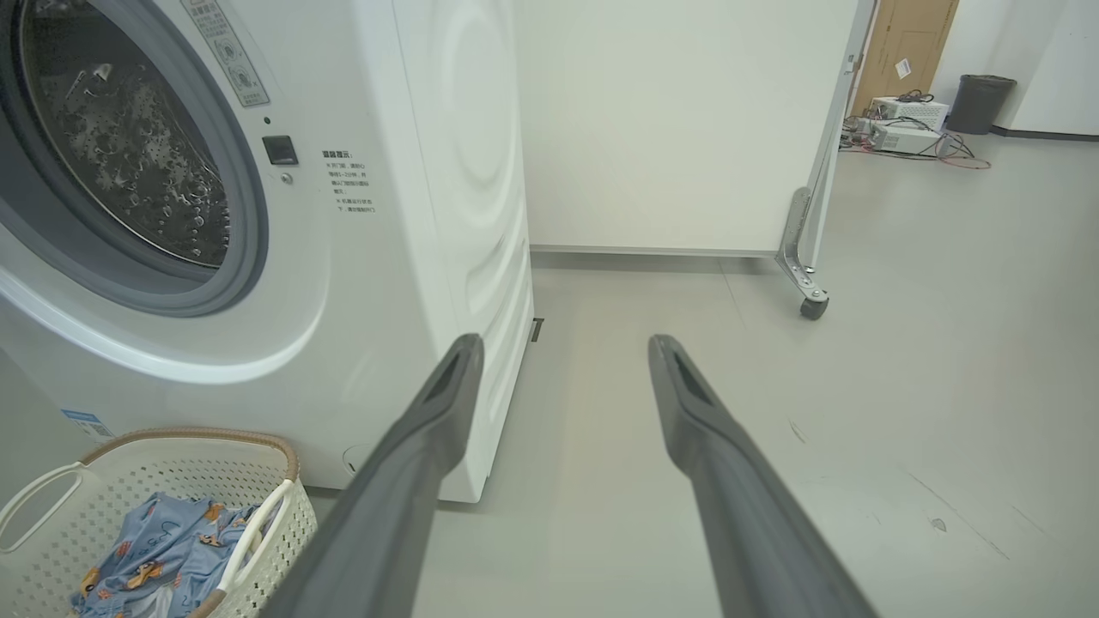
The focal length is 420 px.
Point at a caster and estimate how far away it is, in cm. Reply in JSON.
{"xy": [810, 307], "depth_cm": 86.1}
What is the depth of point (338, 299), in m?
0.364
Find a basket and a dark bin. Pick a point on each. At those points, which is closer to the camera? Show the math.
Basket: at (230, 466), depth: about 51.0 cm
Dark bin: at (982, 88), depth: about 204.3 cm
Comparison: 51.0 < 204.3
Answer: basket
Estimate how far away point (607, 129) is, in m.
0.862
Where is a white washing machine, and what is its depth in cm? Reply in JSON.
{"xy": [264, 207], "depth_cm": 34.4}
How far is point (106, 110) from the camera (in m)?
0.479
